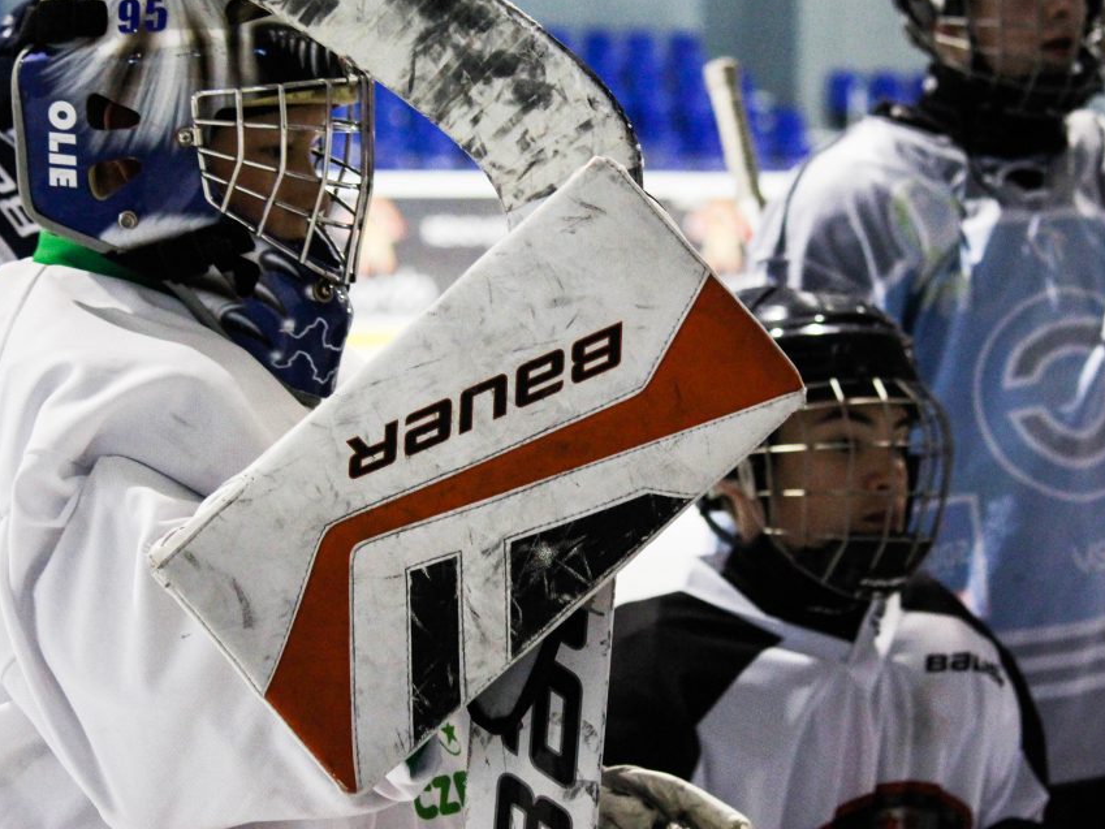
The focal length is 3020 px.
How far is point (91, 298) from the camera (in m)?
1.836
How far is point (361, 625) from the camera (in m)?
1.630
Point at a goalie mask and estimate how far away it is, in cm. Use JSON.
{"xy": [185, 117], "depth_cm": 187.3}
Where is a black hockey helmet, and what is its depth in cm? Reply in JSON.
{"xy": [847, 445], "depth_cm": 239.9}
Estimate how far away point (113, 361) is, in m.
1.770
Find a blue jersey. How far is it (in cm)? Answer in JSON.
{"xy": [1054, 407], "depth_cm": 267.6}
